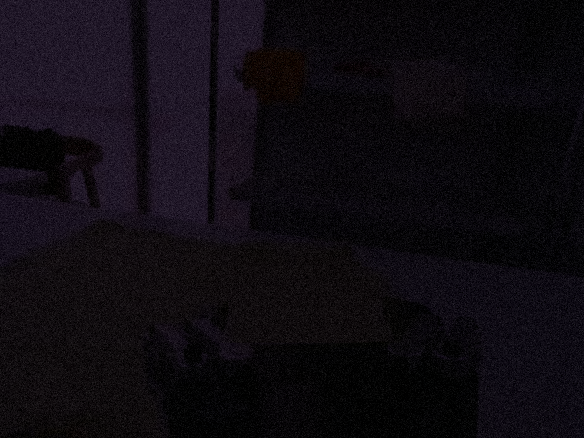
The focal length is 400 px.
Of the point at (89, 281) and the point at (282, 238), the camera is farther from the point at (282, 238).
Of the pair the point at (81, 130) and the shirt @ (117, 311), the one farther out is the point at (81, 130).
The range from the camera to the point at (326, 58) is 1.501 m.
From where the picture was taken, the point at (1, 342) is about 0.363 m away.
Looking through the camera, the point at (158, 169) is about 2.033 m away.
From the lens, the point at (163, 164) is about 2.021 m away.
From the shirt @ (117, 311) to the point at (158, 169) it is 1.716 m.
